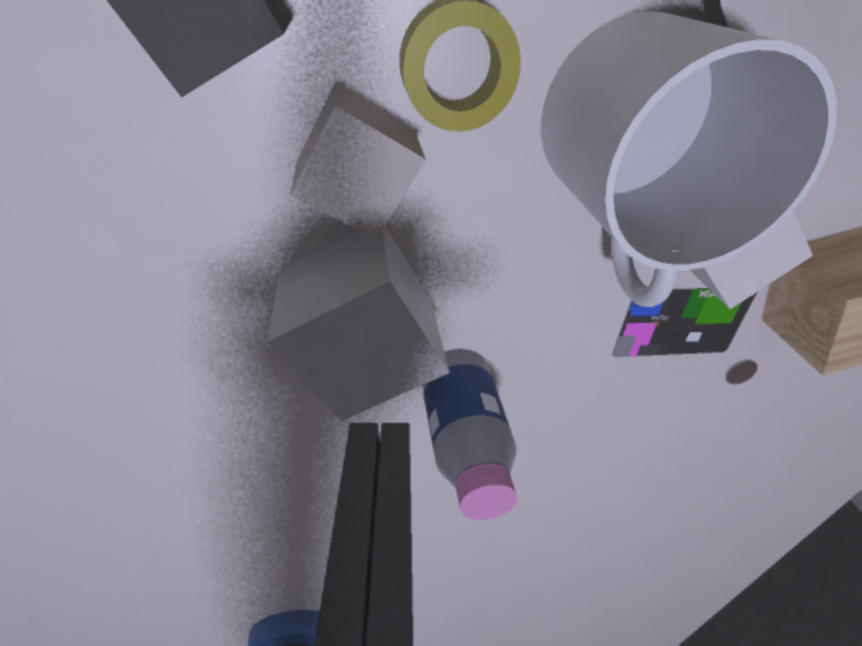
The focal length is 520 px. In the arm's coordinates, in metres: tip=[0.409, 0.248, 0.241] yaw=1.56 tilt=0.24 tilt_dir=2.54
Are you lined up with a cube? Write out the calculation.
Cube: at (357, 162)
Going straight down, the gripper lands at: (361, 197)
Gap right in the picture ≈ -0.001 m
Gap up in the picture ≈ 0.033 m
Picture right, in the arm's axes = (cos(yaw), sin(yaw)) = (cos(1.56), sin(1.56)) = (0.011, 1.000)
Picture up, in the arm's axes = (-sin(yaw), cos(yaw)) = (-1.000, 0.011)
Move = gap right × picture right + gap up × picture up = -0.001 × (0.011, 1.000) + 0.033 × (-1.000, 0.011) = (-0.033, -0.001) m
Goal = tip + move = (0.409, 0.248) + (-0.033, -0.001) = (0.376, 0.247) m
Length of the move = √((-0.033)² + (-0.001)²) = 0.033 m
Lined up (within 0.02 m)? 0.033 ≥ 0.02, so no
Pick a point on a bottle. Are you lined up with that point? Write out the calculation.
Bottle: at (472, 435)
Going straight down, the gripper lands at: (361, 197)
Gap right in the picture ≈ 0.048 m
Gap up in the picture ≈ -0.105 m
Picture right, in the arm's axes = (cos(yaw), sin(yaw)) = (cos(1.56), sin(1.56)) = (0.011, 1.000)
Picture up, in the arm's axes = (-sin(yaw), cos(yaw)) = (-1.000, 0.011)
Move = gap right × picture right + gap up × picture up = 0.048 × (0.011, 1.000) + (-0.105) × (-1.000, 0.011) = (0.106, 0.047) m
Goal = tip + move = (0.409, 0.248) + (0.106, 0.047) = (0.515, 0.295) m
Length of the move = √(0.106² + 0.047²) = 0.116 m
Lined up (within 0.02 m)? 0.116 ≥ 0.02, so no
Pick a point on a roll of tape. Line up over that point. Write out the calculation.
Roll of tape: at (494, 80)
Going straight down, the gripper lands at: (361, 197)
Gap right in the picture ≈ 0.059 m
Gap up in the picture ≈ 0.057 m
Picture right, in the arm's axes = (cos(yaw), sin(yaw)) = (cos(1.56), sin(1.56)) = (0.011, 1.000)
Picture up, in the arm's axes = (-sin(yaw), cos(yaw)) = (-1.000, 0.011)
Move = gap right × picture right + gap up × picture up = 0.059 × (0.011, 1.000) + 0.057 × (-1.000, 0.011) = (-0.056, 0.060) m
Goal = tip + move = (0.409, 0.248) + (-0.056, 0.060) = (0.353, 0.308) m
Length of the move = √((-0.056)² + 0.060²) = 0.082 m
Lined up before moving (within 0.02 m)? 0.082 ≥ 0.02, so no
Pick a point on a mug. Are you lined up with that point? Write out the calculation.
Mug: at (690, 144)
Going straight down, the gripper lands at: (361, 197)
Gap right in the picture ≈ 0.167 m
Gap up in the picture ≈ 0.023 m
Picture right, in the arm's axes = (cos(yaw), sin(yaw)) = (cos(1.56), sin(1.56)) = (0.011, 1.000)
Picture up, in the arm's axes = (-sin(yaw), cos(yaw)) = (-1.000, 0.011)
Move = gap right × picture right + gap up × picture up = 0.167 × (0.011, 1.000) + 0.023 × (-1.000, 0.011) = (-0.021, 0.167) m
Goal = tip + move = (0.409, 0.248) + (-0.021, 0.167) = (0.388, 0.415) m
Length of the move = √((-0.021)² + 0.167²) = 0.168 m
Lined up (within 0.02 m)? 0.168 ≥ 0.02, so no
